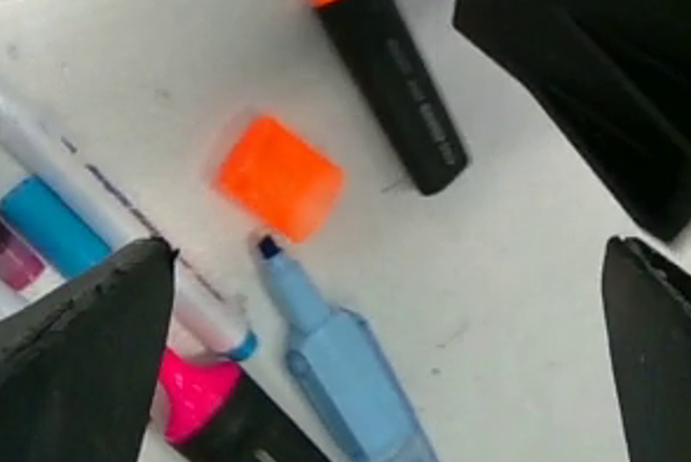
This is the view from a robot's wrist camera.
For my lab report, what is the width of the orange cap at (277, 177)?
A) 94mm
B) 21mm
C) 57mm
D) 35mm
D
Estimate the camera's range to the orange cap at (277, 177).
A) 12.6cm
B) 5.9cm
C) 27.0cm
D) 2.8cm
C
